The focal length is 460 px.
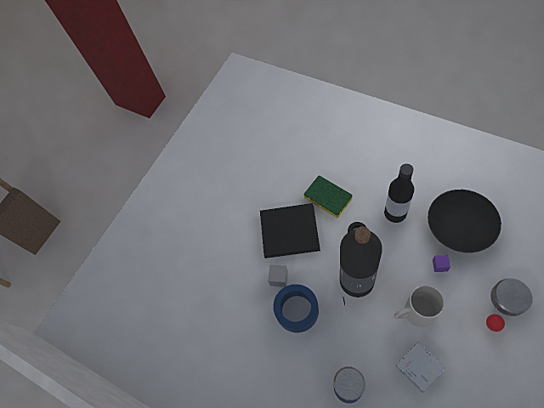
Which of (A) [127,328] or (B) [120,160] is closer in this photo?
(A) [127,328]

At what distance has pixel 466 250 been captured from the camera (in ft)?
3.78

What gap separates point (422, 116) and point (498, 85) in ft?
4.22

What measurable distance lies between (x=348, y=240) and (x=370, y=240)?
1.83 inches

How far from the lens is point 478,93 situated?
2375 mm

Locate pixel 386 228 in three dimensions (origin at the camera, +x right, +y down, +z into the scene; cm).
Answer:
(30.7, 6.5, 123.3)

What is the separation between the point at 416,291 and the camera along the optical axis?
3.537 feet

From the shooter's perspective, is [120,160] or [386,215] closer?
[386,215]

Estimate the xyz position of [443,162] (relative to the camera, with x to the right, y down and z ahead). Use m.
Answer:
(0.484, -0.116, 1.298)

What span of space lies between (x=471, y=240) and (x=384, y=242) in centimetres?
21.8

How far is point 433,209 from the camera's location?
1209 mm

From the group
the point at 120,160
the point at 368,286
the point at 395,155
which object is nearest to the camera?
the point at 368,286

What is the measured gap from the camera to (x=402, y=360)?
1.05m

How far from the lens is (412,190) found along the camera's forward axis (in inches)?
43.69

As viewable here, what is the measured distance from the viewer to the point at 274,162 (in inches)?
53.96

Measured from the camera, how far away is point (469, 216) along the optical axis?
1.21 metres

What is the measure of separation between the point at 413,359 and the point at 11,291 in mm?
1958

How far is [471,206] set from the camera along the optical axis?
121.5cm

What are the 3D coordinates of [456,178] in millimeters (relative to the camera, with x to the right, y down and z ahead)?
(512, -72, 1272)

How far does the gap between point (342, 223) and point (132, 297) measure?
1.978ft

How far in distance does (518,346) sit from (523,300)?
106mm

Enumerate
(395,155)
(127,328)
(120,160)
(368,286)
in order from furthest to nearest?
(120,160) → (395,155) → (127,328) → (368,286)
